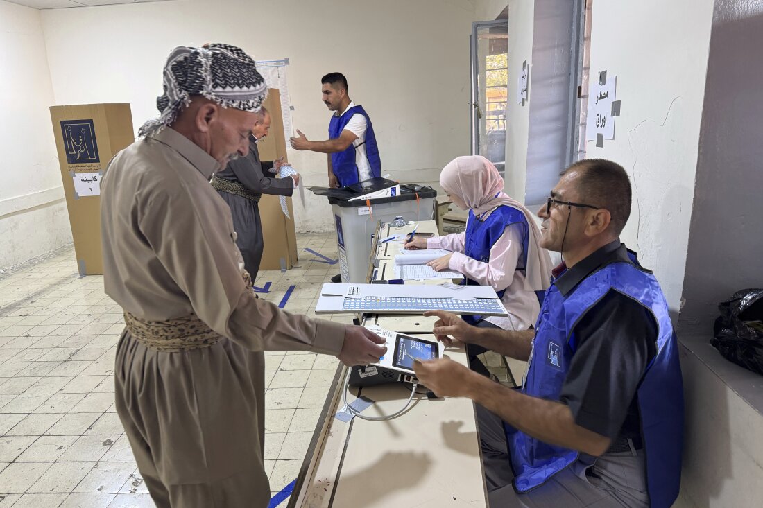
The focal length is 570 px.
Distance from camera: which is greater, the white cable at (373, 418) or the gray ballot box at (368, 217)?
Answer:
The gray ballot box
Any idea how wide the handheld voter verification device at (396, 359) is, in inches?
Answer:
6.1 inches
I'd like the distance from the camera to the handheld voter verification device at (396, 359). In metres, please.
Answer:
1.507 metres
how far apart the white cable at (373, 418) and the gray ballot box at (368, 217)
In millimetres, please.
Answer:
2296 millimetres
